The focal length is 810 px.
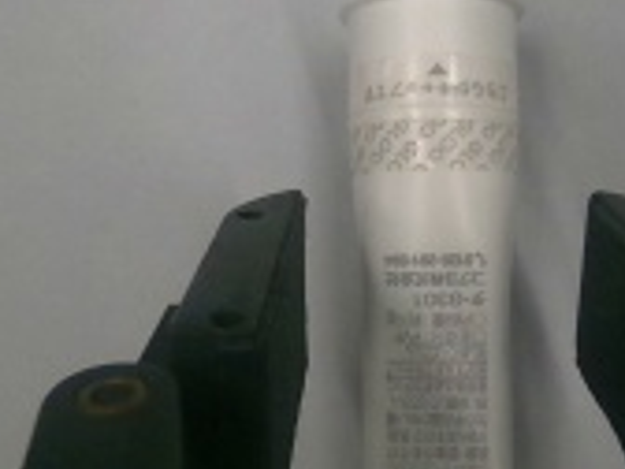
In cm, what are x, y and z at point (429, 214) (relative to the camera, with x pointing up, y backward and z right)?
(0.3, -10.4, 1.5)

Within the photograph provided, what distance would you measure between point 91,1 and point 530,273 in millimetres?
86

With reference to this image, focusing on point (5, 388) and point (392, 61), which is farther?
point (5, 388)

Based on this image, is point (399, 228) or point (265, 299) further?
point (399, 228)

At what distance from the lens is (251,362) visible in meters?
0.07

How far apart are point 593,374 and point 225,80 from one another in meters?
0.07

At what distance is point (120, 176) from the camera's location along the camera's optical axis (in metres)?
0.14

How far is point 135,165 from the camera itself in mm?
135

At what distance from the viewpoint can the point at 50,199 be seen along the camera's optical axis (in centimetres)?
13.6

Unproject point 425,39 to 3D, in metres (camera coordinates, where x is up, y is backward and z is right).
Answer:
(0.026, -0.104, 0.015)

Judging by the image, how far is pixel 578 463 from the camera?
0.401 ft

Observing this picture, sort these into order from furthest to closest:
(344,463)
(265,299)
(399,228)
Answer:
1. (344,463)
2. (399,228)
3. (265,299)

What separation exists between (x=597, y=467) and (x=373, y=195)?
5.6cm

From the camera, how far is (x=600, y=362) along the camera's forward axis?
0.09 meters

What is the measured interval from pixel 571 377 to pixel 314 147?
0.178 feet

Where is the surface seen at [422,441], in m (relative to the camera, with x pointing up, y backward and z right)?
(-0.027, -0.105, 0.014)

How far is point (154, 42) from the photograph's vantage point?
0.14 meters

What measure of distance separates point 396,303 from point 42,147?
6.8cm

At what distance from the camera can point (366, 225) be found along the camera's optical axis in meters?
0.11

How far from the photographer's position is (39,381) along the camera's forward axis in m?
0.13

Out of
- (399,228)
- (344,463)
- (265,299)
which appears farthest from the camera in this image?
(344,463)

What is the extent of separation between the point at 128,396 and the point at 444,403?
49 millimetres

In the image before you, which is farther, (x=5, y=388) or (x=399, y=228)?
(x=5, y=388)
